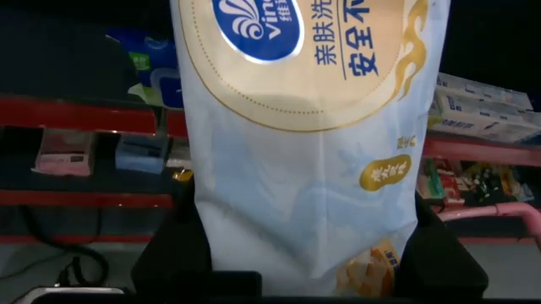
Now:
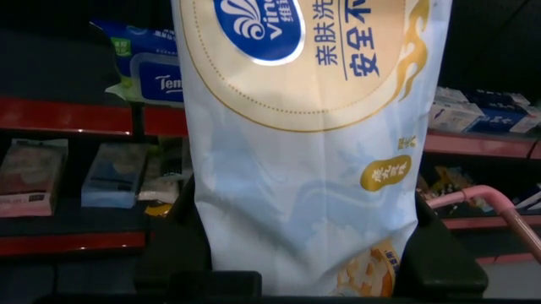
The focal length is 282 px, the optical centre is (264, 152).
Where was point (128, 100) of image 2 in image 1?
[150, 104]
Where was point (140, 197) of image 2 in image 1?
[168, 163]
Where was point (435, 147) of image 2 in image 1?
[477, 157]
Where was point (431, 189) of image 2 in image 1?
[465, 173]
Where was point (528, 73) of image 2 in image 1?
out of view
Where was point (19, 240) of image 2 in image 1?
[66, 194]
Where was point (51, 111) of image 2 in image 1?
[77, 113]
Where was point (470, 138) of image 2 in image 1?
[522, 150]
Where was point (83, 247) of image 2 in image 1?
[120, 204]
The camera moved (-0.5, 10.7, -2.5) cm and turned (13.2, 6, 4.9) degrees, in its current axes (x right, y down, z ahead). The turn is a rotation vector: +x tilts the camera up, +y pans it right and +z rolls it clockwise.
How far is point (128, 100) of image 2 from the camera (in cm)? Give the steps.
Same point in image 1: (150, 104)
Lens distortion: small
Without the rotation = (150, 104) rotated by (-13.2, -6, -4.9) degrees = (114, 180)
Parallax in y = 180 − 100 = 80 px
Pixels from centre = 180 − 152 = 28 px
Depth = (focal length × move down − pixels from centre × move ahead) ÷ parallax = (282 × 10.7 − 28 × (-2.5)) ÷ 80 = (3017.4 − (-70)) ÷ 80 = 3087.4 ÷ 80 = 38.6 cm
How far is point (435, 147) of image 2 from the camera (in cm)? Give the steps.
Same point in image 1: (477, 157)
Lens distortion: small
Without the rotation = (477, 157) rotated by (-13.2, -6, -4.9) degrees = (440, 204)
Parallax in y = 204 − 147 = 57 px
Pixels from centre = 204 − 152 = 52 px
Depth = (focal length × move down − pixels from centre × move ahead) ÷ parallax = (282 × 10.7 − 52 × (-2.5)) ÷ 57 = (3017.4 − (-130)) ÷ 57 = 3147.4 ÷ 57 = 55.2 cm
